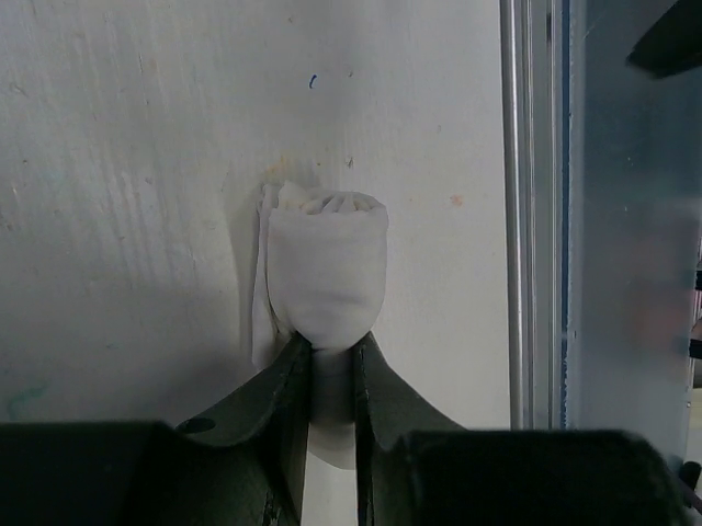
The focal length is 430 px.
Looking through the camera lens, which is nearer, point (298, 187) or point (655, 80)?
point (298, 187)

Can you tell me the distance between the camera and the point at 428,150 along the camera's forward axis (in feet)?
0.616

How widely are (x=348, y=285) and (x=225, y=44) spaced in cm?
7.7

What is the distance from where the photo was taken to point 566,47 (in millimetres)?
260

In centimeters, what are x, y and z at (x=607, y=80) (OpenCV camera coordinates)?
(18.2, -13.6, 30.9)

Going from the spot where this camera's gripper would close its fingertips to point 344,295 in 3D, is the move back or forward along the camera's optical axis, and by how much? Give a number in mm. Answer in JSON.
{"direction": "back", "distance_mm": 22}

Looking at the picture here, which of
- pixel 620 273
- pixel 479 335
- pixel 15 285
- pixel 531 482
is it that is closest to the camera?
pixel 531 482

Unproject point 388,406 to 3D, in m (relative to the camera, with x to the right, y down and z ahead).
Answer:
(0.006, 0.027, 0.083)

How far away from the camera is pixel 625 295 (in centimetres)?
40.2

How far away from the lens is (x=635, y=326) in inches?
17.28

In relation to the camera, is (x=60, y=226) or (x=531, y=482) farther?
(x=60, y=226)

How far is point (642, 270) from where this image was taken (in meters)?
0.429

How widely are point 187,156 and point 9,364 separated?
0.212ft

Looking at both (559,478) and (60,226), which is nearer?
(559,478)

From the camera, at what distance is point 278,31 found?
0.430ft

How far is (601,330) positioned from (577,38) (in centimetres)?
23.2

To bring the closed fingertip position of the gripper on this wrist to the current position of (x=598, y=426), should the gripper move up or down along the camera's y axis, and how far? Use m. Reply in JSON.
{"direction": "down", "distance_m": 0.124}

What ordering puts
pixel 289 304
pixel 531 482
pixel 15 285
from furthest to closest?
1. pixel 289 304
2. pixel 15 285
3. pixel 531 482

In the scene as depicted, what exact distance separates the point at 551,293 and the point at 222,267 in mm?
236

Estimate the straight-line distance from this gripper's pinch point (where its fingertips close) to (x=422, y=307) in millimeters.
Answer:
62

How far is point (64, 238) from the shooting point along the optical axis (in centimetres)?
9.9

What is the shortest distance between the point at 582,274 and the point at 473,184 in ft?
0.524

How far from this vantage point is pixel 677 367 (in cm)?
61.9

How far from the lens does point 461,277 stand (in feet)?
0.711

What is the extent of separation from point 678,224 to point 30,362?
0.622 meters

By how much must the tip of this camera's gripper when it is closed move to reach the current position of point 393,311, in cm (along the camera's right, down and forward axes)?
(2.3, -0.5, 3.5)

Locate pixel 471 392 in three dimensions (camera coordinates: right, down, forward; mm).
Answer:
(63, 70, 237)
